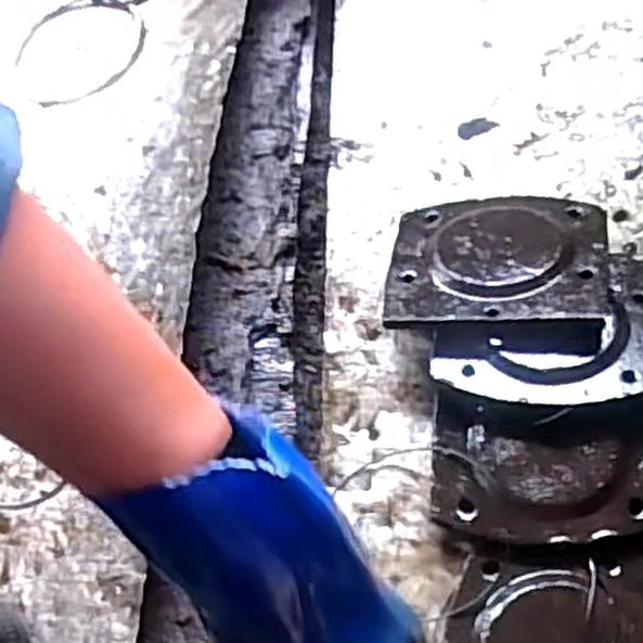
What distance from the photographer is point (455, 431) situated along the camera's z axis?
570mm

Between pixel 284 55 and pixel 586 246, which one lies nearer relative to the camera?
pixel 586 246

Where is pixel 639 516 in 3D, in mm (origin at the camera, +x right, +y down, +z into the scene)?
(201, 122, 509)

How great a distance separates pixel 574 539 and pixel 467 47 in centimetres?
49.6

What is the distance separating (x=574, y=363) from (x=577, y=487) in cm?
8.8

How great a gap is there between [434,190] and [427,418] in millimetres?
215

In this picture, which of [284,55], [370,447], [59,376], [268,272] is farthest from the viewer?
[284,55]

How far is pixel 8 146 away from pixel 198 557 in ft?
0.553

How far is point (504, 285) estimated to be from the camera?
0.597 meters

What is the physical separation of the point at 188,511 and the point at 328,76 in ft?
1.986

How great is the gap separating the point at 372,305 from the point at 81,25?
0.558m

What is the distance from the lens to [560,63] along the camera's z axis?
77.6 cm

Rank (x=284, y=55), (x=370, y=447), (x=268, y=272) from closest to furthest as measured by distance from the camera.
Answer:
(x=370, y=447), (x=268, y=272), (x=284, y=55)

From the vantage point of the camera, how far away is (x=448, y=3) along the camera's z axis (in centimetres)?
87.6

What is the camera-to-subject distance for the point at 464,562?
53.3 cm

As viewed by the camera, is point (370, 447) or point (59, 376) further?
point (370, 447)

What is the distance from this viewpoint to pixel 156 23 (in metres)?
0.968

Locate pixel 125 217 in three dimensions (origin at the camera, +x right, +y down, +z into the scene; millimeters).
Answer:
(-159, -82, 770)

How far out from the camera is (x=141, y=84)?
90.3cm

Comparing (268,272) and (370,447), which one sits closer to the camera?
(370,447)

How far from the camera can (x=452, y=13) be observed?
863mm

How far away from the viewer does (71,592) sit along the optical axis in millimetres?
569

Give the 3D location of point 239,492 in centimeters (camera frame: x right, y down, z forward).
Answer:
(-3.1, 6.7, 33.3)
